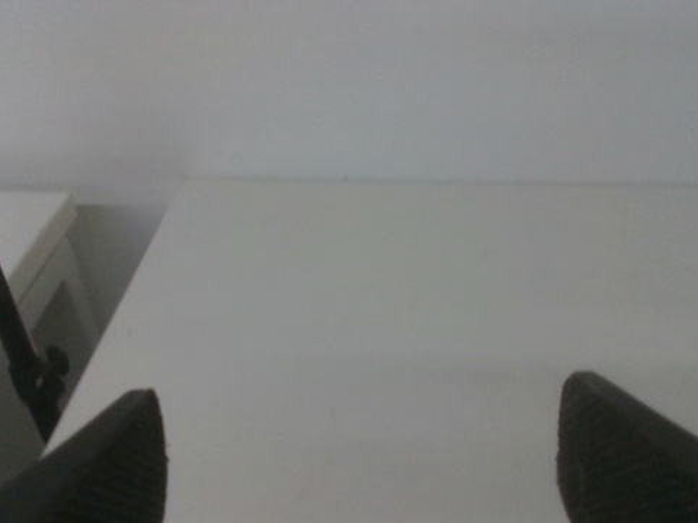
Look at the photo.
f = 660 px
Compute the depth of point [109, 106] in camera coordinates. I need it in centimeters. ~64.1 centimetres.
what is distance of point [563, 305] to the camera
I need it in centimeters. ~50.3 centimetres.
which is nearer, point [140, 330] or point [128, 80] Point [140, 330].
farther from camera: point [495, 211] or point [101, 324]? Point [101, 324].
